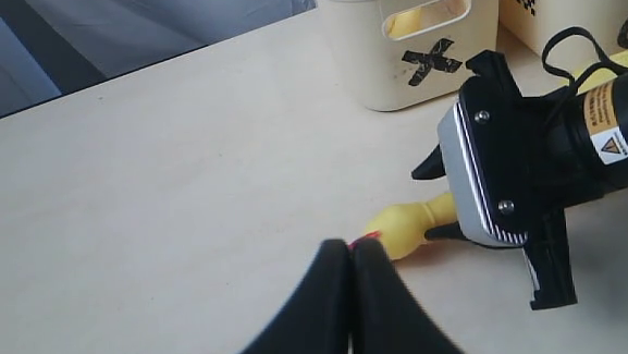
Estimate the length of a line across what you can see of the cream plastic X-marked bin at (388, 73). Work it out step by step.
Actual size ≈ 16.3 cm
Edges: (317, 3), (497, 3)
Size in pixels = 497 − 317 = 180 px
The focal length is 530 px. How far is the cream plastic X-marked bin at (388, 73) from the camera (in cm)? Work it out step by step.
Distance = focal length × actual size / size in pixels = 530 × 16.3 / 180 = 48.0 cm
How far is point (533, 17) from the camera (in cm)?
52.1
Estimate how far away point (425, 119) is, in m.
0.528
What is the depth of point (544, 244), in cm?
27.9
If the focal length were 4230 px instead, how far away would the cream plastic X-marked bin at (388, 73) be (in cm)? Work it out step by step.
Distance = focal length × actual size / size in pixels = 4230 × 16.3 / 180 = 383.1 cm
